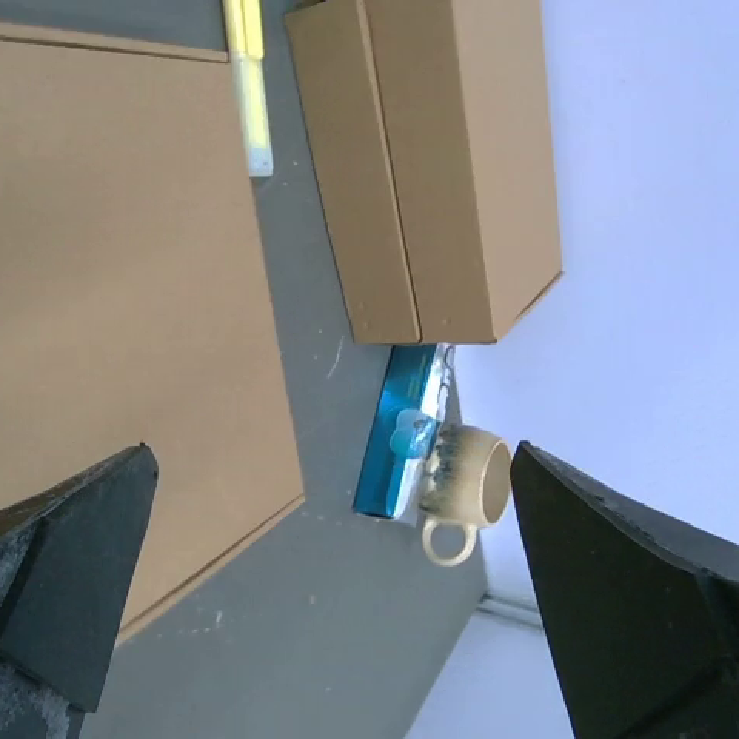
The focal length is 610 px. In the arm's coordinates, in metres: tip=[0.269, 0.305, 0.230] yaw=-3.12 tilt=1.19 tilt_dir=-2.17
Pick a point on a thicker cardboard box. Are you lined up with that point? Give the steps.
Thicker cardboard box: pixel (425, 91)
Where the gripper would land if lowered straight down: (19, 420)
Error right in the picture ≈ 0.250 m
Error up in the picture ≈ 0.208 m
Picture right, in the arm's axes = (cos(yaw), sin(yaw)) = (cos(-3.12), sin(-3.12)) = (-1.000, -0.022)
Picture up, in the arm's axes = (-sin(yaw), cos(yaw)) = (0.022, -1.000)
Move = error right · picture right + error up · picture up = 0.250 · (-1.000, -0.022) + 0.208 · (0.022, -1.000) = (-0.245, -0.213) m
Goal = tip + move = (0.269, 0.305) + (-0.245, -0.213) = (0.024, 0.092) m
Length of the move = √((-0.245)² + (-0.213)²) = 0.325 m
Lined up (within 0.02 m)? 0.325 ≥ 0.02, so no
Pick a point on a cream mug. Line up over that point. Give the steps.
Cream mug: pixel (468, 462)
Where the gripper would land if lowered straight down: (19, 420)
Error right in the picture ≈ 0.407 m
Error up in the picture ≈ -0.069 m
Picture right, in the arm's axes = (cos(yaw), sin(yaw)) = (cos(-3.12), sin(-3.12)) = (-1.000, -0.022)
Picture up, in the arm's axes = (-sin(yaw), cos(yaw)) = (0.022, -1.000)
Move = error right · picture right + error up · picture up = 0.407 · (-1.000, -0.022) + (-0.069) · (0.022, -1.000) = (-0.409, 0.060) m
Goal = tip + move = (0.269, 0.305) + (-0.409, 0.060) = (-0.140, 0.365) m
Length of the move = √((-0.409)² + 0.060²) = 0.413 m
Already lined up (within 0.02 m)? 0.413 ≥ 0.02, so no
